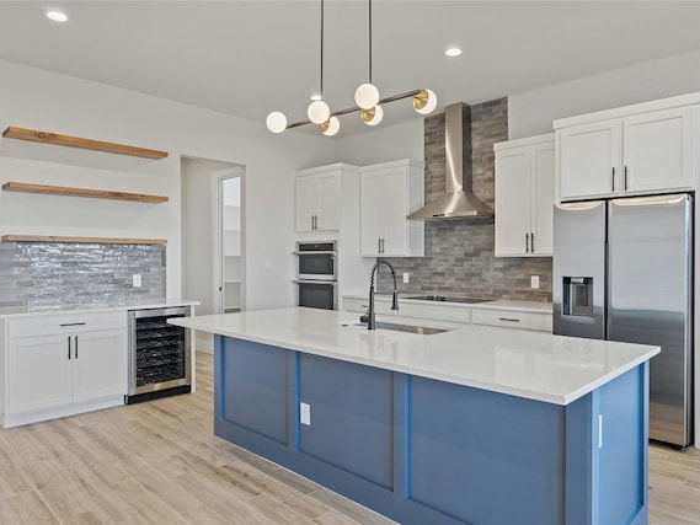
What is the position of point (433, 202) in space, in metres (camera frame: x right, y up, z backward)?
(0.87, 0.63, -5.10)

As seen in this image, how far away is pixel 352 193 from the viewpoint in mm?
5754

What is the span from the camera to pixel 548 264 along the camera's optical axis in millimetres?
4534

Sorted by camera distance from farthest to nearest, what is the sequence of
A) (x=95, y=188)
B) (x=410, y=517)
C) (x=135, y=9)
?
1. (x=95, y=188)
2. (x=135, y=9)
3. (x=410, y=517)

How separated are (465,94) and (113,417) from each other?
4.24 m

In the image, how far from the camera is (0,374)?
3719 millimetres

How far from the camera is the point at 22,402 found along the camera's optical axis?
3.71m

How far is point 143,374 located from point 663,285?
13.8 feet

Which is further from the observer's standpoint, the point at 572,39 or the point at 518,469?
the point at 572,39

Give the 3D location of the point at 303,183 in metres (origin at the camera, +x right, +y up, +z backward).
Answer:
(-0.58, 0.98, -6.10)

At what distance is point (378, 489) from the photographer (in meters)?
2.35

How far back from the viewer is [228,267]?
660cm

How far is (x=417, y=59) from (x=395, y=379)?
275cm

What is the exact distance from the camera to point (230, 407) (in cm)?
334

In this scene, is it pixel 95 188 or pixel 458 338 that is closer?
pixel 458 338

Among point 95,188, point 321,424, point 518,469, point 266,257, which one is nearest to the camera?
point 518,469

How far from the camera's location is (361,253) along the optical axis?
5839mm

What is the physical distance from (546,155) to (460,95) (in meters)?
1.08

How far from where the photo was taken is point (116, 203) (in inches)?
184

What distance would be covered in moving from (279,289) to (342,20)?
3476 mm

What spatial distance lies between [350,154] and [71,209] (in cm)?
335

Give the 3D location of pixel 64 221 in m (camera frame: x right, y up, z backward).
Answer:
(-2.53, 0.36, -4.37)

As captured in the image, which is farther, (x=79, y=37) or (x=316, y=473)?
(x=79, y=37)
